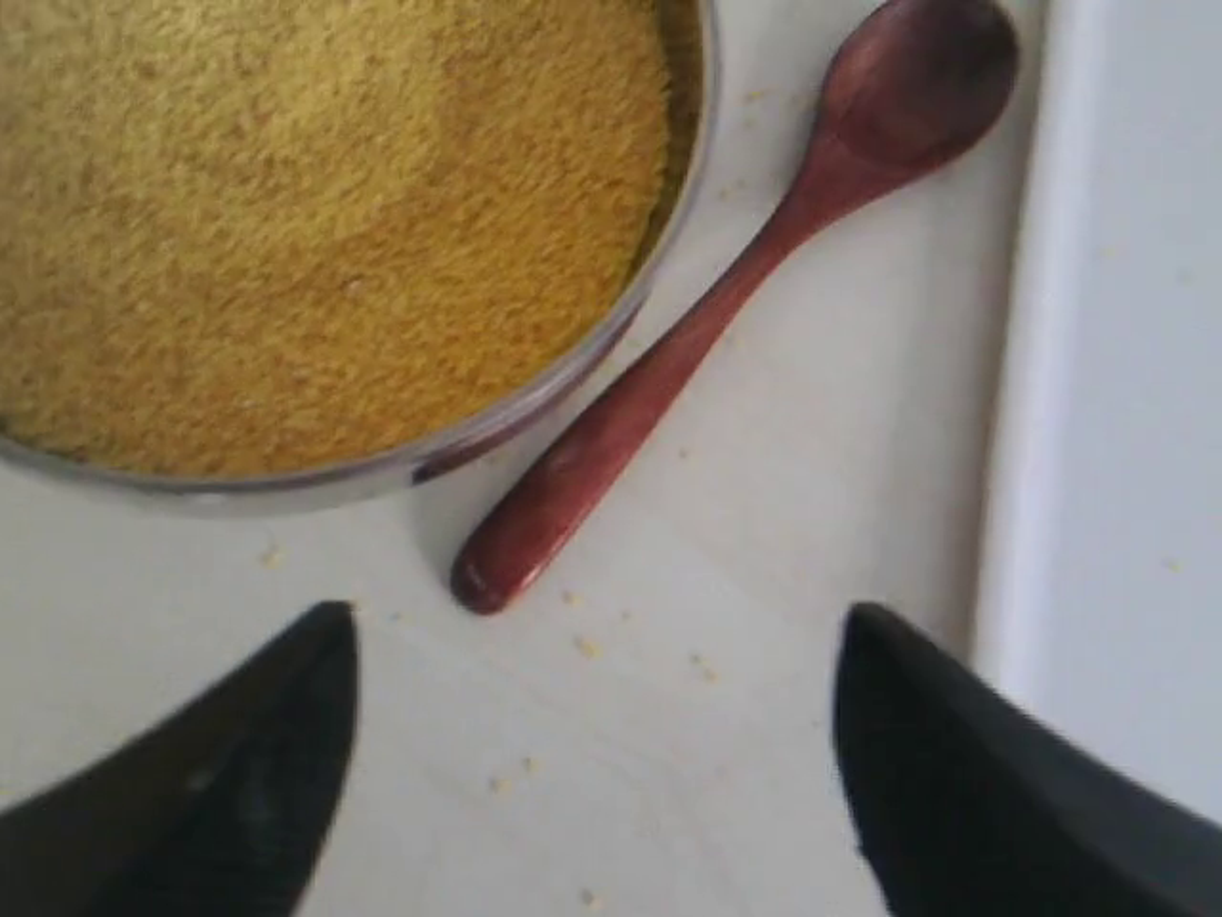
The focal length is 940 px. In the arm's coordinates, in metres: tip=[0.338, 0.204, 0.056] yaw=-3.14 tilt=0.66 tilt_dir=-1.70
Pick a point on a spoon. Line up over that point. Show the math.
Spoon: pixel (919, 85)
Spot straight below the gripper: (559, 680)
Gap right in the picture: about 0.082 m
Gap up in the picture: about 0.141 m
Picture right, in the arm's axes = (cos(yaw), sin(yaw)) = (cos(-3.14), sin(-3.14)) = (-1.000, -0.002)
Picture up, in the arm's axes = (-sin(yaw), cos(yaw)) = (0.002, -1.000)
Move = gap right * picture right + gap up * picture up = 0.082 * (-1.000, -0.002) + 0.141 * (0.002, -1.000) = (-0.082, -0.141) m
Goal = tip + move = (0.338, 0.204) + (-0.082, -0.141) = (0.256, 0.063) m
Length of the move = sqrt((-0.082)^2 + (-0.141)^2) = 0.163 m
Lined up already (within 0.02 m)? 0.163 >= 0.02, so no
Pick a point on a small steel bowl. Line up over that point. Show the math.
Small steel bowl: pixel (697, 96)
Spot straight below the gripper: (559, 680)
Gap right in the picture: about 0.016 m
Gap up in the picture: about 0.094 m
Picture right, in the arm's axes = (cos(yaw), sin(yaw)) = (cos(-3.14), sin(-3.14)) = (-1.000, -0.002)
Picture up, in the arm's axes = (-sin(yaw), cos(yaw)) = (0.002, -1.000)
Move = gap right * picture right + gap up * picture up = 0.016 * (-1.000, -0.002) + 0.094 * (0.002, -1.000) = (-0.016, -0.094) m
Goal = tip + move = (0.338, 0.204) + (-0.016, -0.094) = (0.322, 0.110) m
Length of the move = sqrt((-0.016)^2 + (-0.094)^2) = 0.095 m
Lined up already (within 0.02 m)? 0.095 >= 0.02, so no
